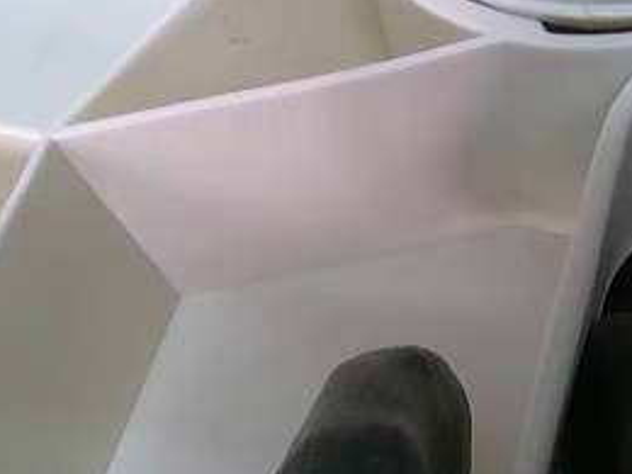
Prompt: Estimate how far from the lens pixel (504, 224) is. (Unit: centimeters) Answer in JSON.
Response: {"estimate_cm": 13.7}

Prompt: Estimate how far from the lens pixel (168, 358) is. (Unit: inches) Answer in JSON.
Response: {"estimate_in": 5.9}

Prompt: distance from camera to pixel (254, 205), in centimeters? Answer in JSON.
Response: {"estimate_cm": 13.6}

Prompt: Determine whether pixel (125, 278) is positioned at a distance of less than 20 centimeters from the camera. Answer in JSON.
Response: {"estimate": true}

